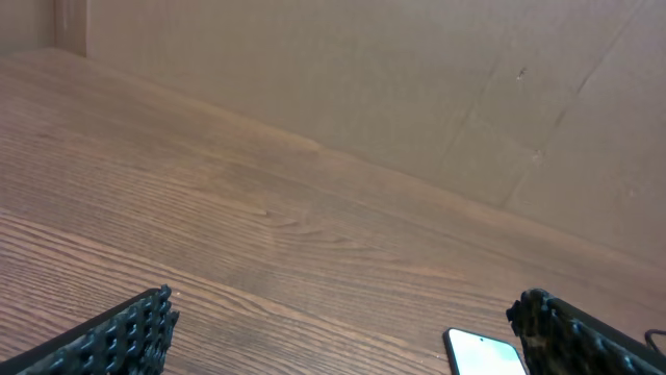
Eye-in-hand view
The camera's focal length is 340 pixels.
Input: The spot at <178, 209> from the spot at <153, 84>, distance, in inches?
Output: roughly 14.1 in
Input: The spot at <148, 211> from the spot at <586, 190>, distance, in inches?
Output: roughly 28.1 in
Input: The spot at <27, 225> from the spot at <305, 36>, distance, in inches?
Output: roughly 17.4 in
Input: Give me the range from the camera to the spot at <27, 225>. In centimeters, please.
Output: roughly 28.2 cm
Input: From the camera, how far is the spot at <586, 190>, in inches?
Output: roughly 24.4 in
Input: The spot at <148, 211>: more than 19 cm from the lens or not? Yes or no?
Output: yes
